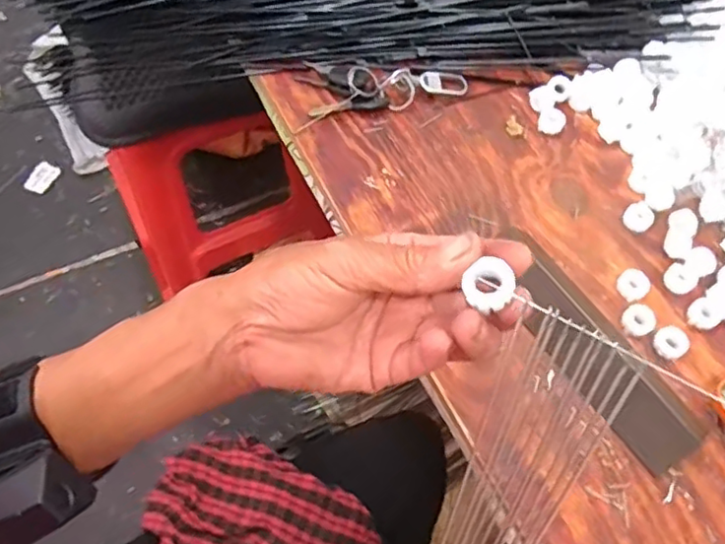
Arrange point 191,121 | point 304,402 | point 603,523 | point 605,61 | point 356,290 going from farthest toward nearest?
point 304,402
point 191,121
point 605,61
point 603,523
point 356,290

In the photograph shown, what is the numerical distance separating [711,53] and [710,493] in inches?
15.04

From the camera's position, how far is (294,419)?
3.736 ft

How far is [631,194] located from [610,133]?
0.215ft

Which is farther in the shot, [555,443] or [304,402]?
[304,402]

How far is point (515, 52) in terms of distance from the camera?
0.564 m

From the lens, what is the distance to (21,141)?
1457mm

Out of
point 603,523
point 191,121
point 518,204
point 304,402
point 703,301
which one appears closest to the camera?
point 603,523

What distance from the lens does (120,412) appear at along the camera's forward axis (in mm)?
313

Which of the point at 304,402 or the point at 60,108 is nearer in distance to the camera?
the point at 304,402

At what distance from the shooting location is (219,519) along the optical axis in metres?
0.528

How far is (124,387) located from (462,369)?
22.4cm

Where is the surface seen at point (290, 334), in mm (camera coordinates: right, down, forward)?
(-33, 28, 284)

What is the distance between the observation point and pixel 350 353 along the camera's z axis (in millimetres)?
301

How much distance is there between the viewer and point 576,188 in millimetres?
514

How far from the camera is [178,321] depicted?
304 mm

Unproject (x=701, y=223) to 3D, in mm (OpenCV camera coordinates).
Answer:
(270, -39, 485)

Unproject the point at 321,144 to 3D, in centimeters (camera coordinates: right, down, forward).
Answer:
(-3.5, -11.0, 53.5)

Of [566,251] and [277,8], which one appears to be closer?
[566,251]

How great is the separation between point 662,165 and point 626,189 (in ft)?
0.135

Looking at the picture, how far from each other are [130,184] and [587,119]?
2.270 feet

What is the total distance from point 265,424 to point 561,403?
82.9 centimetres

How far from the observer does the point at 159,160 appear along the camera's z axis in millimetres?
949
